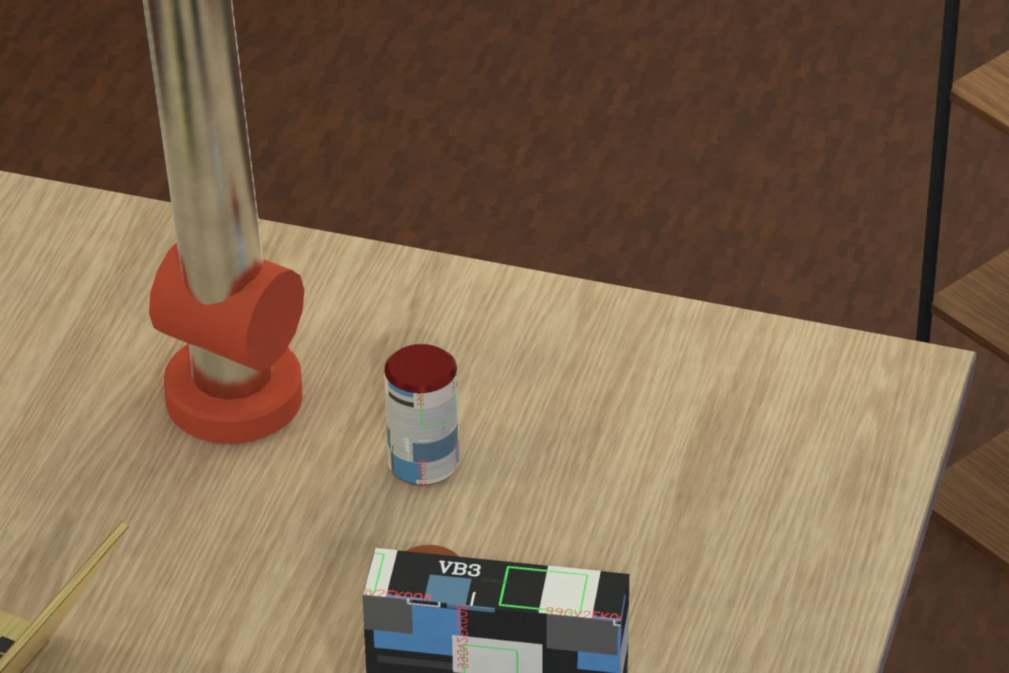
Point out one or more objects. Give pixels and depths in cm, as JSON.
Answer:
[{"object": "can", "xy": [422, 414], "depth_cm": 332.5}]

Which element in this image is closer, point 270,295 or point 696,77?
point 270,295

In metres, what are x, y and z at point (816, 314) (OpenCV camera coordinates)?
(0.390, -0.027, 4.609)

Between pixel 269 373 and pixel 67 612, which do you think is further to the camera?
pixel 269 373

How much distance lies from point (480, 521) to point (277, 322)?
26.2 centimetres

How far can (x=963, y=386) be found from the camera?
348.5cm

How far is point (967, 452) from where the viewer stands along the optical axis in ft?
14.489

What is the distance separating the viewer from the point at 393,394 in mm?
3323

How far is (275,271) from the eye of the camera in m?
3.357

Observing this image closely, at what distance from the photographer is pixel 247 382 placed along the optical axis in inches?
134.62

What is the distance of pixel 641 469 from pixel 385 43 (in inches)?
68.87

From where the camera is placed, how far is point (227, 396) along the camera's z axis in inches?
134.83

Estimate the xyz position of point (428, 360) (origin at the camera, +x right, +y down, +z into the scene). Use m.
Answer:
(-0.069, 0.022, 3.335)

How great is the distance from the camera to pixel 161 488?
3.388 m

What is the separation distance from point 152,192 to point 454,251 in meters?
0.414

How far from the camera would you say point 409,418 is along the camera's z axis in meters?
3.331

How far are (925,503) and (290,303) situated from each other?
2.001ft

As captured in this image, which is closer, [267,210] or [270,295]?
[270,295]
